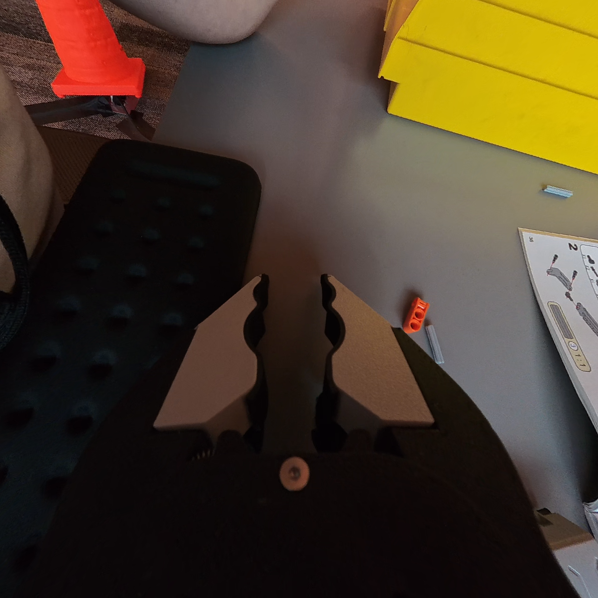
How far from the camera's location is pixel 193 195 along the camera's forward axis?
0.15 m

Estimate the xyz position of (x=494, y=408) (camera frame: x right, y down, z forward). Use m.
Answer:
(0.117, 0.066, 0.150)

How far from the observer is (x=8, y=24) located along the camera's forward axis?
1.08m

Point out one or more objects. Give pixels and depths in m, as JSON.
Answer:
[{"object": "grey table", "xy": [323, 145], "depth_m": 0.197}, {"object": "short grey pin", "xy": [433, 343], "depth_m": 0.154}, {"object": "instruction booklet", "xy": [566, 307], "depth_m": 0.174}, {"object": "orange cone", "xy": [93, 48], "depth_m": 0.868}, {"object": "pale pin", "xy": [557, 192], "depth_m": 0.209}]

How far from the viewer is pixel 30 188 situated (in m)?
0.13

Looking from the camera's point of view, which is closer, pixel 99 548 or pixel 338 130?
pixel 99 548

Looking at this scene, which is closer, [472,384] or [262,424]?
[262,424]

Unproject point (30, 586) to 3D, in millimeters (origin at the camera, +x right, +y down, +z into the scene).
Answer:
(-43, 46, 40)

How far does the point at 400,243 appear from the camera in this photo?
17.8cm

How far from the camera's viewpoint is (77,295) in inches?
4.71

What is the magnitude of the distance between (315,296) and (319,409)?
0.212ft

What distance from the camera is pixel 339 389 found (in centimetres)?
7.1

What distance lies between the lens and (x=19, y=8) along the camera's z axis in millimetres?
1116

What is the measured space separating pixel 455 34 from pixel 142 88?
129.8 cm

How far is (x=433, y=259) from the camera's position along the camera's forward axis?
17.7 centimetres

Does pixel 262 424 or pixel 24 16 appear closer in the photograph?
pixel 262 424

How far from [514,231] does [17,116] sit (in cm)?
32.2

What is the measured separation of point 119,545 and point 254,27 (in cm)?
31.7
